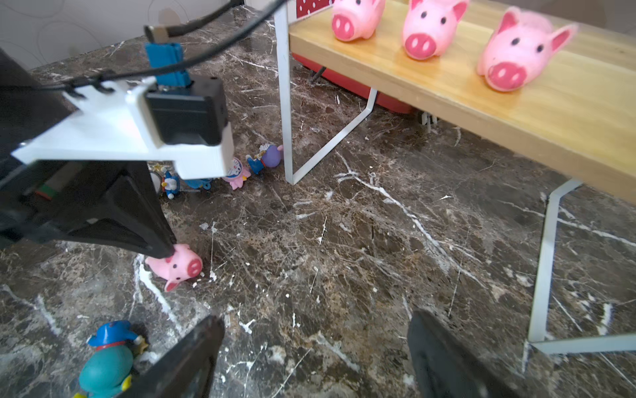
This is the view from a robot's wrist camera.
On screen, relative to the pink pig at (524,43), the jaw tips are lower.
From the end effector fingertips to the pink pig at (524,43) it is 160 mm.
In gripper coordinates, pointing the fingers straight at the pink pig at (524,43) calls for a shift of 102 mm right and 102 mm up.
